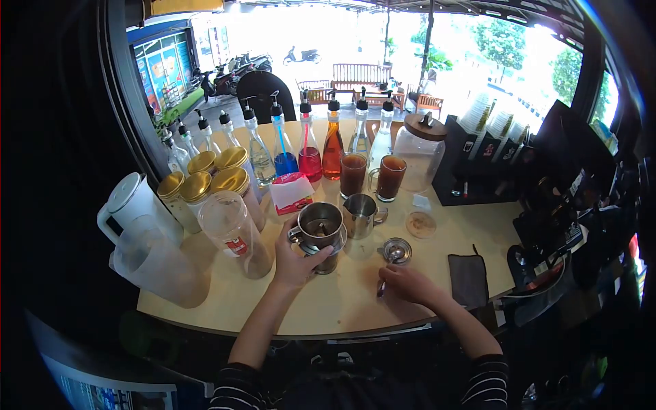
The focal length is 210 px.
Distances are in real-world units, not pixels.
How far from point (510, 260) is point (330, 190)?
2.028 feet

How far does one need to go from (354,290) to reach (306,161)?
0.373 metres

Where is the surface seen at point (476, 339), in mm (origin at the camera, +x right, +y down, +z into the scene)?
(263, 233, 263)

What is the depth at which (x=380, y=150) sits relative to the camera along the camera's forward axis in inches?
23.16

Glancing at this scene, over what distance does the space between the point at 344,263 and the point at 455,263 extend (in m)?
0.290

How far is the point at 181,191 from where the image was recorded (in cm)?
47.8

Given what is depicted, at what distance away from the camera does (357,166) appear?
52.1cm

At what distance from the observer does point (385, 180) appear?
0.553 meters

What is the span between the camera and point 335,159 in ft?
1.957

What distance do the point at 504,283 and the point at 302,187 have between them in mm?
636

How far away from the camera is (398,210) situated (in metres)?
0.580

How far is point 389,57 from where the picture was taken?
6.947 meters

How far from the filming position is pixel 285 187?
53.0cm

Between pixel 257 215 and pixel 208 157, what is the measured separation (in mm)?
263

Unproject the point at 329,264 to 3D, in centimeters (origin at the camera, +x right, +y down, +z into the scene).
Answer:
(-0.6, 11.4, 44.7)

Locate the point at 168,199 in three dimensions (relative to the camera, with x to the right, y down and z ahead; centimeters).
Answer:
(-41.0, -3.0, 40.7)

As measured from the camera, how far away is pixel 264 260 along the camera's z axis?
0.449 meters
